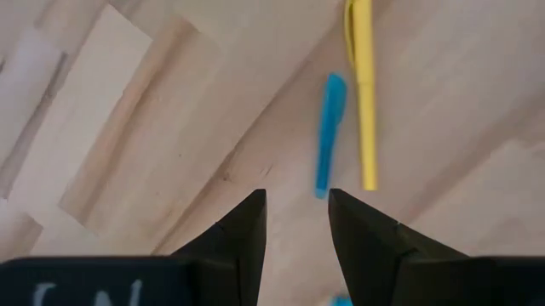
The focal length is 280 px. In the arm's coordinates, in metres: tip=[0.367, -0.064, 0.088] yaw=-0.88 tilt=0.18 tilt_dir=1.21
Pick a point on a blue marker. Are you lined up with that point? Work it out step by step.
Blue marker: pixel (329, 132)
Spot straight below the gripper: (300, 153)
Gap right in the picture ~ 0.020 m
Gap up in the picture ~ 0.017 m
Picture right, in the arm's axes = (cos(yaw), sin(yaw)) = (cos(-0.88), sin(-0.88)) = (0.637, -0.771)
Picture up, in the arm's axes = (-sin(yaw), cos(yaw)) = (0.771, 0.637)
Move = gap right * picture right + gap up * picture up = 0.020 * (0.637, -0.771) + 0.017 * (0.771, 0.637) = (0.026, -0.005) m
New position = tip + move = (0.367, -0.064) + (0.026, -0.005) = (0.393, -0.069) m
Distance to move = sqrt(0.026**2 + (-0.005)**2) = 0.026 m
Lined up (within 0.02 m)? 0.026 >= 0.02, so no
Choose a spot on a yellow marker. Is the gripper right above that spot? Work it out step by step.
Yellow marker: pixel (363, 93)
Spot straight below the gripper: (300, 153)
Gap right in the picture ~ 0.042 m
Gap up in the picture ~ 0.044 m
Picture right, in the arm's axes = (cos(yaw), sin(yaw)) = (cos(-0.88), sin(-0.88)) = (0.637, -0.771)
Picture up, in the arm's axes = (-sin(yaw), cos(yaw)) = (0.771, 0.637)
Move = gap right * picture right + gap up * picture up = 0.042 * (0.637, -0.771) + 0.044 * (0.771, 0.637) = (0.061, -0.004) m
New position = tip + move = (0.367, -0.064) + (0.061, -0.004) = (0.428, -0.068) m
Distance to move = sqrt(0.061**2 + (-0.004)**2) = 0.061 m
Lined up (within 0.02 m)? 0.061 >= 0.02, so no
